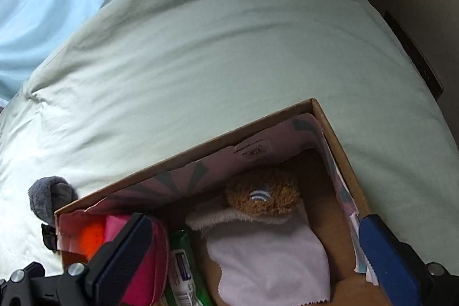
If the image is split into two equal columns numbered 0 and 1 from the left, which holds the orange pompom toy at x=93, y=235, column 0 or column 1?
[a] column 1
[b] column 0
b
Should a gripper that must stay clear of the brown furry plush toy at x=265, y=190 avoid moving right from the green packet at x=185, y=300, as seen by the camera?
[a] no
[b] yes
b
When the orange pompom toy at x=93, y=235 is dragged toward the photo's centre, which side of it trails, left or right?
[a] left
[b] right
a
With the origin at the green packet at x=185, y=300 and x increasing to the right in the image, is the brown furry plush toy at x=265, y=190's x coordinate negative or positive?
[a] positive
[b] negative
a
